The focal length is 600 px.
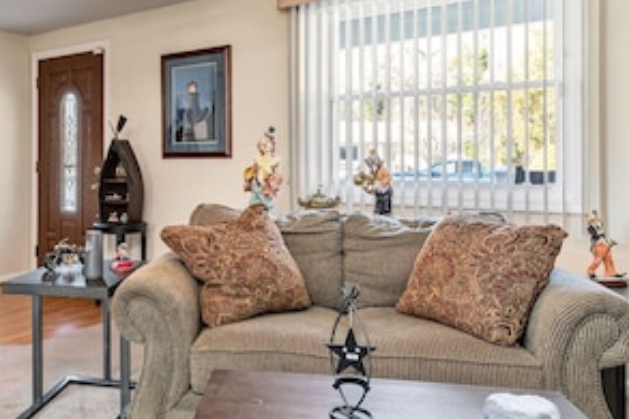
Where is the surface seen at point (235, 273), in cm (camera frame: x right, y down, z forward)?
(-35, 26, 252)

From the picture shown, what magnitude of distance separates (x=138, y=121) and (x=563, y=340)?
11.6 feet

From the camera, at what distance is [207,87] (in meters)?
4.42

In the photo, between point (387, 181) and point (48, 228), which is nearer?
point (387, 181)

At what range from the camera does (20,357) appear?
332 cm

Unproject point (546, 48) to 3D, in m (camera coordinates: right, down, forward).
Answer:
(1.15, -0.85, 3.41)

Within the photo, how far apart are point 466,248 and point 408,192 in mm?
1174

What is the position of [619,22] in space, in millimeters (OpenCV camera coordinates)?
(1453, -949, 3342)

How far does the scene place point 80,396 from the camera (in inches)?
112

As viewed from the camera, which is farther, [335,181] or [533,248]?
[335,181]

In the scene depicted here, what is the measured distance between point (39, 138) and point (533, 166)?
4210mm

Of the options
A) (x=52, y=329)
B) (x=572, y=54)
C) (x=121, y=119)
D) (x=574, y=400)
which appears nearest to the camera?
(x=574, y=400)

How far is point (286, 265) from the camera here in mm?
2693

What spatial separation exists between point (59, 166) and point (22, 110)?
2.35 feet

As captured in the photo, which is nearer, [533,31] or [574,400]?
[574,400]

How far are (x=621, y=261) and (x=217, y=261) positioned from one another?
2.08m

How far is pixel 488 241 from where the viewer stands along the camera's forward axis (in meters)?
2.61

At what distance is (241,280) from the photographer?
8.27 ft

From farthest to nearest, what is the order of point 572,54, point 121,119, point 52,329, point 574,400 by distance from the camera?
point 121,119
point 52,329
point 572,54
point 574,400

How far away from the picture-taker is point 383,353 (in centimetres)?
234

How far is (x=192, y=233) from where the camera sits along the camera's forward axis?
101 inches

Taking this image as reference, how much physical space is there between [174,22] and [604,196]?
3.07m

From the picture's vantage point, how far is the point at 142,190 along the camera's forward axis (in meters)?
4.69
